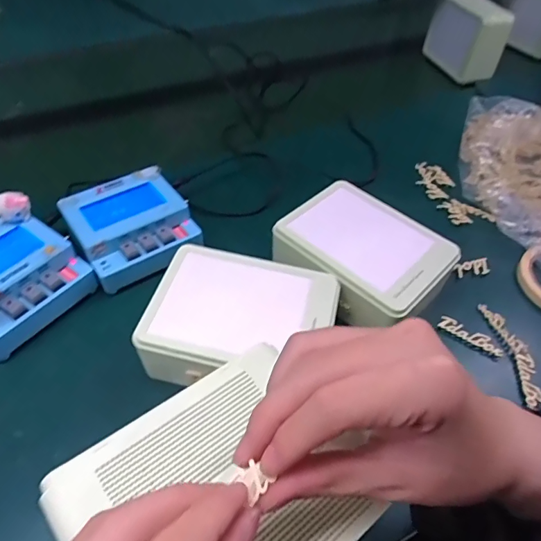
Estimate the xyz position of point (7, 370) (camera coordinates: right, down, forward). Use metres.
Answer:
(-0.211, 0.080, 0.358)

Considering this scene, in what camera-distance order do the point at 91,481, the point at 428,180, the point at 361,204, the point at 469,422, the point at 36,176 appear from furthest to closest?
the point at 36,176, the point at 428,180, the point at 361,204, the point at 91,481, the point at 469,422

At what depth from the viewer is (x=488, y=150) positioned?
1.763ft

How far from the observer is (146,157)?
26.25 inches

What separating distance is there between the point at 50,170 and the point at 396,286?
1.681 ft

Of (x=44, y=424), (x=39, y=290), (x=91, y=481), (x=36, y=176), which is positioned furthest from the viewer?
(x=36, y=176)

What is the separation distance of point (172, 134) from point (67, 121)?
14.3 cm

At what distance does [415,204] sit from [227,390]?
36.3 cm

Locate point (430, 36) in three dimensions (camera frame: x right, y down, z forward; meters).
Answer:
(0.288, -0.422, 0.805)

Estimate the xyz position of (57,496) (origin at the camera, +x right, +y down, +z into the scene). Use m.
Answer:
(-0.099, 0.105, 0.207)

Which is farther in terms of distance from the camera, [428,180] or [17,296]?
[428,180]

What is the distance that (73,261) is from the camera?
15.57 inches

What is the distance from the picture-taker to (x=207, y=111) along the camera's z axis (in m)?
0.625

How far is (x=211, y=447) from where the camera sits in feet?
0.732

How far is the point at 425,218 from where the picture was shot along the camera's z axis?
0.504 m

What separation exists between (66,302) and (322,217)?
0.251 metres

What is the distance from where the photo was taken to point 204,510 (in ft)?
0.487

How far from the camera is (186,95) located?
2.030ft

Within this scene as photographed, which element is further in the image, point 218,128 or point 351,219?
point 218,128

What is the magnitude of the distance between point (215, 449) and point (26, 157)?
54.7cm

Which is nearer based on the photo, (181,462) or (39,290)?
(181,462)

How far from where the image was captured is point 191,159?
655 mm

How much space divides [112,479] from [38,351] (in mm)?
204
